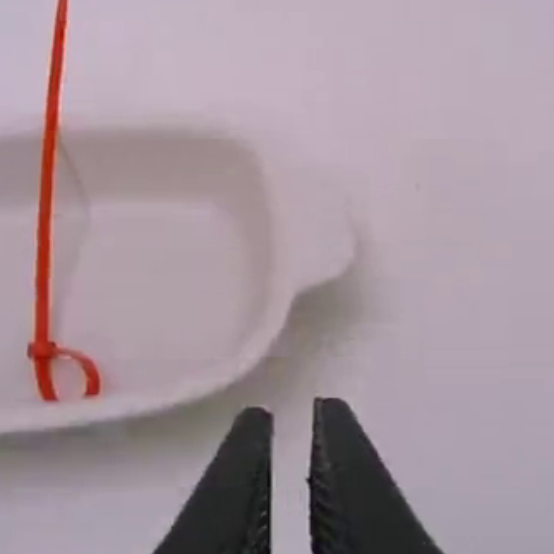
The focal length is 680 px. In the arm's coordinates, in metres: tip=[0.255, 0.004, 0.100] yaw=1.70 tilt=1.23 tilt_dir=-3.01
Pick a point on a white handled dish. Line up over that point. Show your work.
White handled dish: pixel (307, 254)
Spot straight below the gripper: below the image
Gap right in the image: about 0.003 m
Gap up in the image: about 0.118 m
Image right, in the arm's axes = (cos(yaw), sin(yaw)) = (cos(1.70), sin(1.70)) = (-0.129, 0.992)
Image up, in the arm's axes = (-sin(yaw), cos(yaw)) = (-0.992, -0.129)
Move = gap right * image right + gap up * image up = 0.003 * (-0.129, 0.992) + 0.118 * (-0.992, -0.129) = (-0.117, -0.012) m
Target = tip + move = (0.255, 0.004) + (-0.117, -0.012) = (0.138, -0.008) m
Length of the move = sqrt((-0.117)^2 + (-0.012)^2) = 0.118 m
Lined up already (within 0.02 m)? 0.118 >= 0.02, so no
